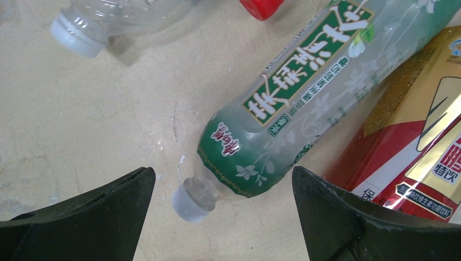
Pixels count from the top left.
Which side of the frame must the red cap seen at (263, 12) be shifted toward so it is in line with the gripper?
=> Left
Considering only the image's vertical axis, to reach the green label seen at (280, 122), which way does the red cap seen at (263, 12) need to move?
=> Down
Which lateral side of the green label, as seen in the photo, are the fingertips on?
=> Left
